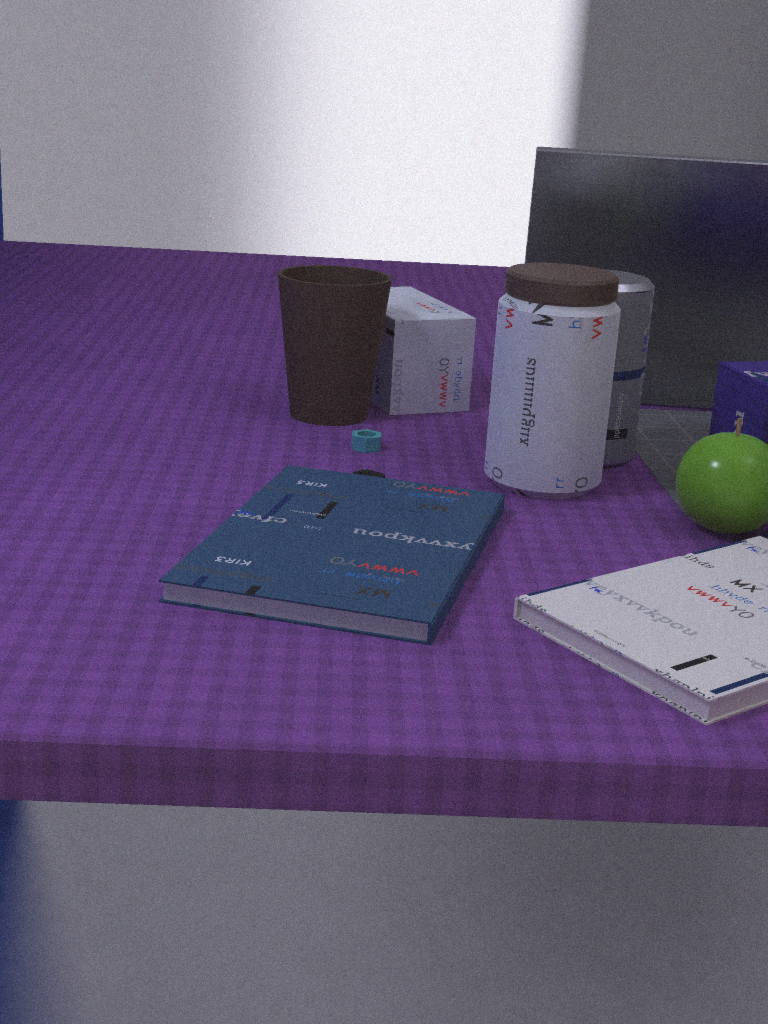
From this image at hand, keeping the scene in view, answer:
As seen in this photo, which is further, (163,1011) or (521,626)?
(163,1011)

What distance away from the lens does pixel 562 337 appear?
2.569 ft

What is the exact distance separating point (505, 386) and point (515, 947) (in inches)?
37.94

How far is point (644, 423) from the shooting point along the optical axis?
999 mm

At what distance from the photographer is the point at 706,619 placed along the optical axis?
63.2 cm

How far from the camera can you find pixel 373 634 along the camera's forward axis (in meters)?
0.622

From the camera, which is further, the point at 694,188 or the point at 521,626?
the point at 694,188

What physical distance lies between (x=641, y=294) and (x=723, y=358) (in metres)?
0.198

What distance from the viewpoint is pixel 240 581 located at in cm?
64.5

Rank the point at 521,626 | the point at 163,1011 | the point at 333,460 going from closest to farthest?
the point at 521,626, the point at 333,460, the point at 163,1011

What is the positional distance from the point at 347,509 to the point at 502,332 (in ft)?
0.494

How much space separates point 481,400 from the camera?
3.404ft

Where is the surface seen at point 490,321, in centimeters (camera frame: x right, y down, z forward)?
(10.5, -18.8, 132.9)

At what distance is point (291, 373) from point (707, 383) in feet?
1.067

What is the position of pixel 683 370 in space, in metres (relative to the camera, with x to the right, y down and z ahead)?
(0.229, -0.108, 1.029)

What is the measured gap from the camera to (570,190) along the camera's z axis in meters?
0.960

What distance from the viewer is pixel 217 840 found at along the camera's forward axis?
1.744 metres

